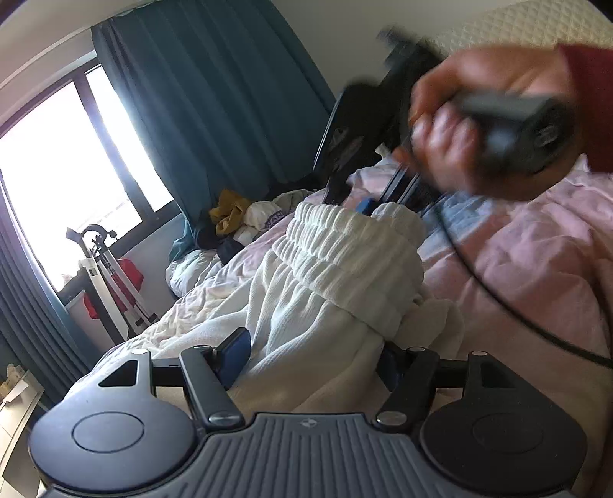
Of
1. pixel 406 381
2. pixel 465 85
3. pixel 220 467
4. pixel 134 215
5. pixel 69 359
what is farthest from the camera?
pixel 134 215

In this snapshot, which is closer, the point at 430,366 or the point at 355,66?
the point at 430,366

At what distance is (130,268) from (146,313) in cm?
32.4

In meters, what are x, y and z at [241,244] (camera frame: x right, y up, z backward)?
(-0.267, 0.082, -1.132)

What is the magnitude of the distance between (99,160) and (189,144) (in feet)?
2.21

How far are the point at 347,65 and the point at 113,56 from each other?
1.60m

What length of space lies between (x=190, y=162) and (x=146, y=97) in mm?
508

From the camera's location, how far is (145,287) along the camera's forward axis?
138.9 centimetres

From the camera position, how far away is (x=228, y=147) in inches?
60.45

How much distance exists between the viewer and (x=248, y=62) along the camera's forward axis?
1.53 metres

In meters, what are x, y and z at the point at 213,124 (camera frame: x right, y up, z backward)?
(-0.555, 0.825, -1.470)

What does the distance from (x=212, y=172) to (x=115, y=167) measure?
672mm

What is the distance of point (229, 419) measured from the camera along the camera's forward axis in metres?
0.06

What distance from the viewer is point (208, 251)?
1.23m

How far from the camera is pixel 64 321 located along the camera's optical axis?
116.8 cm

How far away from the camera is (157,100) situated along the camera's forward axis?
1253 mm

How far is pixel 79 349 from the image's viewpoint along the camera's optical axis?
1.18 meters

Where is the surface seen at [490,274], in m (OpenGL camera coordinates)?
(0.156, -0.007, -0.211)

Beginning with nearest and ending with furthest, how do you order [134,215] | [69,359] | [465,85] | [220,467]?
1. [220,467]
2. [465,85]
3. [69,359]
4. [134,215]

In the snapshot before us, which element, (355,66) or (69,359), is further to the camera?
(355,66)

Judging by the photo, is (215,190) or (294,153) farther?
(294,153)

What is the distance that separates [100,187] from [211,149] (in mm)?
766

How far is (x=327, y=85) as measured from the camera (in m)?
1.85
